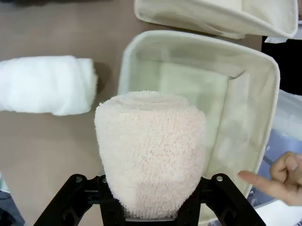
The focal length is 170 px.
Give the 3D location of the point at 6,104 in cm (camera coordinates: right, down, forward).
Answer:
(-21.2, -1.9, 18.6)

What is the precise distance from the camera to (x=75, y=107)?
0.212m

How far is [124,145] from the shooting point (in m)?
0.084

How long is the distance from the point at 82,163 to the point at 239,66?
13.57 inches

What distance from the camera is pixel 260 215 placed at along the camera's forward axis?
0.540 metres

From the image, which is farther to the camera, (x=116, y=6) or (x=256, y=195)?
(x=256, y=195)

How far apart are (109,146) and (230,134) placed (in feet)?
0.942

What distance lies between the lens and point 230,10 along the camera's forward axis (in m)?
0.144

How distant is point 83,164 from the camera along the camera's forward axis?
1.027 ft

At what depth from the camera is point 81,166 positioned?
1.030 ft

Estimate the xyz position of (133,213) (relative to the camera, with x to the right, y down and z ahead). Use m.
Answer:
(-0.010, 0.055, 0.086)

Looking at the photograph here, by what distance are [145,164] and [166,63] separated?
0.229 meters

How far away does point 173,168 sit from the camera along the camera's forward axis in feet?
0.274

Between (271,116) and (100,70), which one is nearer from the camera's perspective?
(271,116)

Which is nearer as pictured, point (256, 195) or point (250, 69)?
point (250, 69)

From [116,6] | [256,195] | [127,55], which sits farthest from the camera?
[256,195]

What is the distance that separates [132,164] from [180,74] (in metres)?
0.236

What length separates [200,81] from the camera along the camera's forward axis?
0.299 meters

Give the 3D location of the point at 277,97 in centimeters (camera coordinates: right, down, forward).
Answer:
(18.9, -2.8, 20.6)

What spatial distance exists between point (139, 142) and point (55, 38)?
10.27 inches

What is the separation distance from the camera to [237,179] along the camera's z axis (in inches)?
11.32

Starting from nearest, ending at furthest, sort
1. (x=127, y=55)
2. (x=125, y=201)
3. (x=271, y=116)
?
(x=125, y=201) < (x=127, y=55) < (x=271, y=116)

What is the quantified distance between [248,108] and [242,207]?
244 mm
